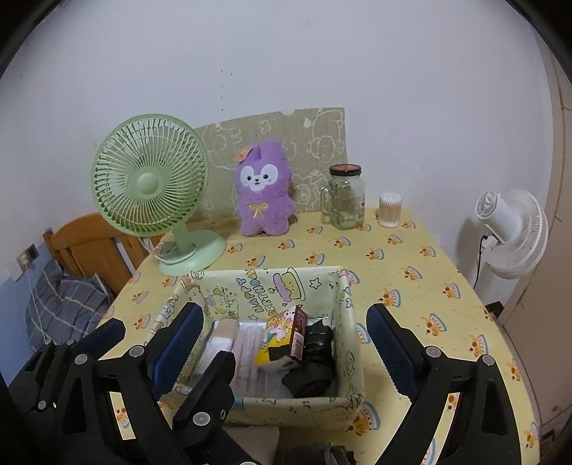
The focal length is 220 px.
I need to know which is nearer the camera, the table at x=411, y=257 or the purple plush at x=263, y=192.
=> The table.
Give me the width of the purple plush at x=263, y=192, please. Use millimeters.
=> 128 millimeters.
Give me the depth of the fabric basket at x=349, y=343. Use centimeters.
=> 15.8 centimeters.
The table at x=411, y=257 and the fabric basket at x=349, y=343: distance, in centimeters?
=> 29.9 centimeters.
